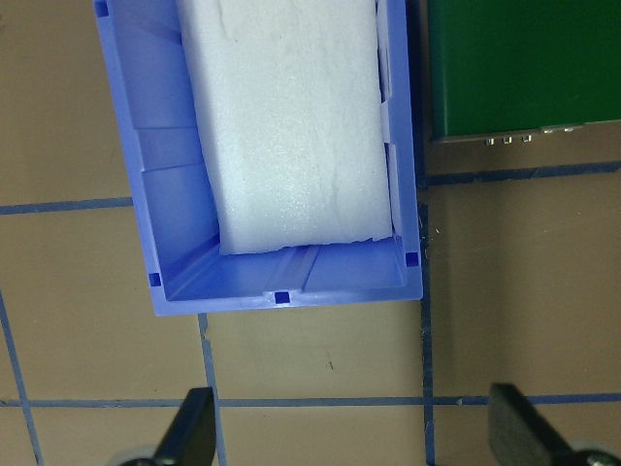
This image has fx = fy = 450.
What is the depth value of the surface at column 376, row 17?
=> 36.7 centimetres
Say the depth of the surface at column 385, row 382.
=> 48.0 centimetres
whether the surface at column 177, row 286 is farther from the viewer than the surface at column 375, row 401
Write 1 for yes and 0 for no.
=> 0
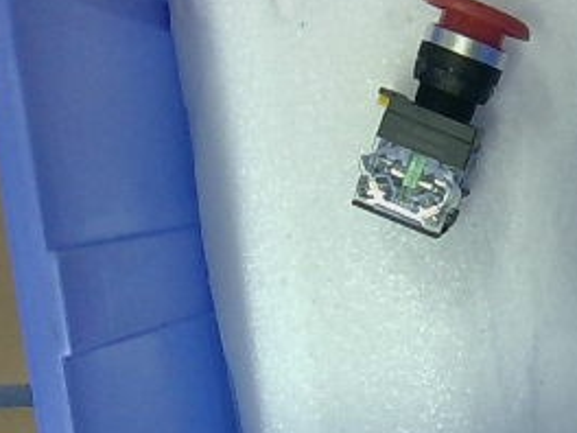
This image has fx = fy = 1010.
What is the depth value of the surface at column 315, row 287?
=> 38.1 centimetres
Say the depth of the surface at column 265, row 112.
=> 38.4 centimetres
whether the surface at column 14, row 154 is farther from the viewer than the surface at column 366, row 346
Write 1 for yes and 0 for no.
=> 0
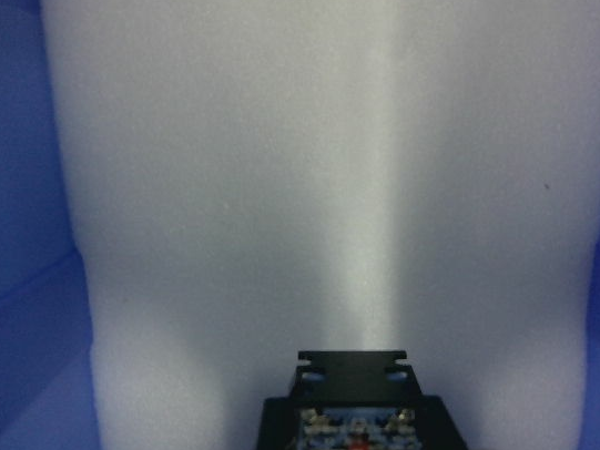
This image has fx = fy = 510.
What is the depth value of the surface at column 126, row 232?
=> 17.9 centimetres
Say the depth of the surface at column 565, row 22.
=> 16.0 centimetres
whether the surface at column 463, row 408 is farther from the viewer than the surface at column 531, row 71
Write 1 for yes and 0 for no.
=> 1
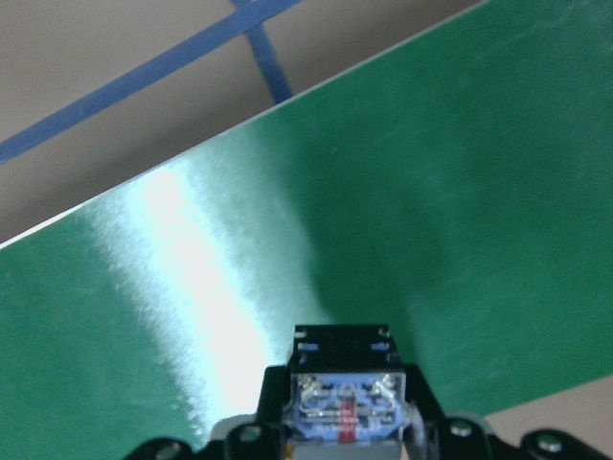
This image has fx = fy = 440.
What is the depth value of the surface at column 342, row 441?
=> 13.6 centimetres
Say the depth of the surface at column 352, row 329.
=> 15.5 centimetres
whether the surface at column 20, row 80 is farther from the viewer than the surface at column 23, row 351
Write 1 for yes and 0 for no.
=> 1
